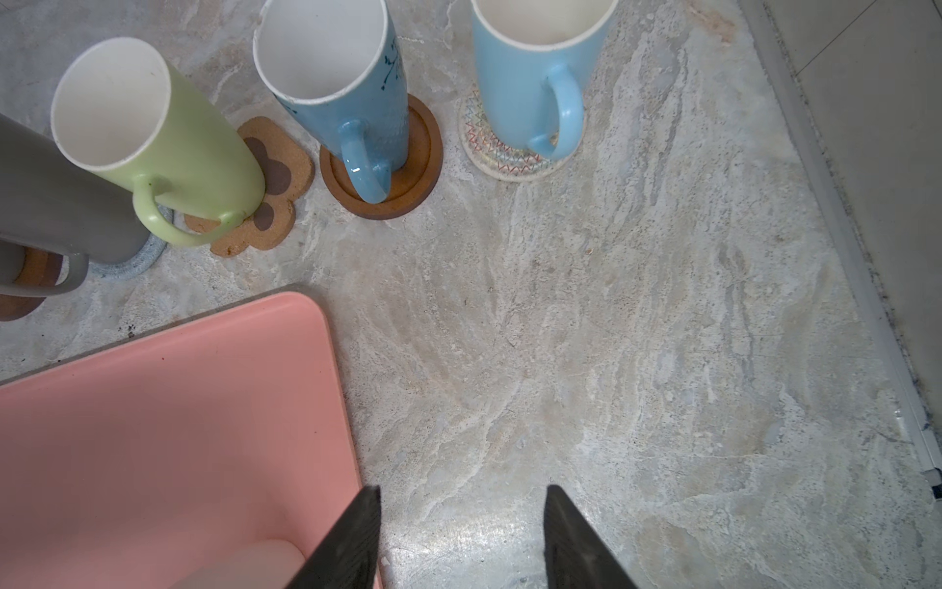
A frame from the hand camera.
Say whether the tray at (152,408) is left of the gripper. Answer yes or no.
yes
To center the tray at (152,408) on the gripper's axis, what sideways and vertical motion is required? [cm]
It's 26.4 cm left and 11.1 cm down.
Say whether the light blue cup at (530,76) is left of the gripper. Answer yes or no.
no
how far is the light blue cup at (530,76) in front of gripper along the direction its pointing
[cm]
About 16.8 cm along the axis.
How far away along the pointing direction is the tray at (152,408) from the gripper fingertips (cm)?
About 17.0 cm, forward only.
